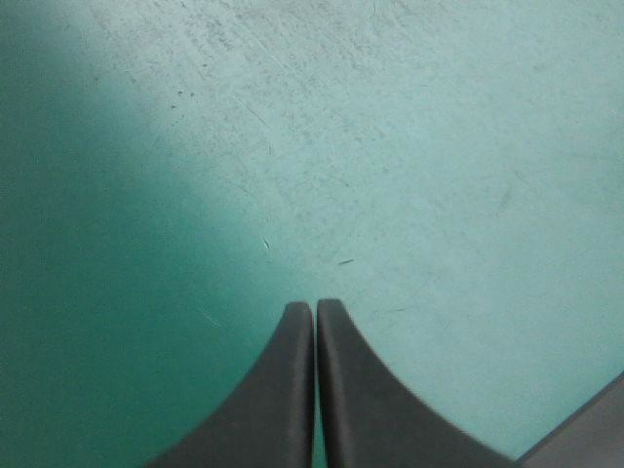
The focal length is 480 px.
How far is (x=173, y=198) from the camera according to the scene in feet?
1.06

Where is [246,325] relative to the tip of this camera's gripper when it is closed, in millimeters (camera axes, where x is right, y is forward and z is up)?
(-37, 156, -35)

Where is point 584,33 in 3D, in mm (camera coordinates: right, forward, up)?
(178, 313, 113)

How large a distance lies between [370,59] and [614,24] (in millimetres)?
155

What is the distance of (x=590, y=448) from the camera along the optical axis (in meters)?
0.22

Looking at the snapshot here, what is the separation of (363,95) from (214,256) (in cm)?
14.6

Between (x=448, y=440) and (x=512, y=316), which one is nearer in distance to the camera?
(x=448, y=440)

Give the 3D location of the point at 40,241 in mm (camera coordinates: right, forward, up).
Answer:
(-180, 328, -21)

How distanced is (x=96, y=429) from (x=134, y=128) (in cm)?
20.1

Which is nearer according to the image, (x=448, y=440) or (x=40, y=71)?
(x=448, y=440)

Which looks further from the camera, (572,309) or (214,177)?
(214,177)

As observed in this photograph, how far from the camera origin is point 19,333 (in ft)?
0.99

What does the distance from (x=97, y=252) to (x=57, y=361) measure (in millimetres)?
69

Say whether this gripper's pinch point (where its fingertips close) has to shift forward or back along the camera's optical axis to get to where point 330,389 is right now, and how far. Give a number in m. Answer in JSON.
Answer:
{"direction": "back", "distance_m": 0.037}

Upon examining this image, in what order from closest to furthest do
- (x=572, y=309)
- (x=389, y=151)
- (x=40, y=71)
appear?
(x=572, y=309) → (x=389, y=151) → (x=40, y=71)

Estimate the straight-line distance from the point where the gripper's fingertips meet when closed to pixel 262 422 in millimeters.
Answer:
52

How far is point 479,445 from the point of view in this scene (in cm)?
6.2

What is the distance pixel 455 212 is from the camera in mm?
281

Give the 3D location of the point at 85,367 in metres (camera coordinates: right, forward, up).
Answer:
(-0.130, 0.284, -0.092)

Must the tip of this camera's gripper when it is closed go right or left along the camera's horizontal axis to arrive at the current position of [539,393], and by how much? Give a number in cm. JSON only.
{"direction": "right", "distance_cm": 11.0}

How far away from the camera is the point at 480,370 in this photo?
244 mm

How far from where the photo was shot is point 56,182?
347mm

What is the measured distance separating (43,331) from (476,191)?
275 mm

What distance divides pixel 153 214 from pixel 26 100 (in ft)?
0.54

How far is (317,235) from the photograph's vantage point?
291 millimetres

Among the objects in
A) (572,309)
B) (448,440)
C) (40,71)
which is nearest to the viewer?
(448,440)

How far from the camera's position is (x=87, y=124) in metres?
0.36
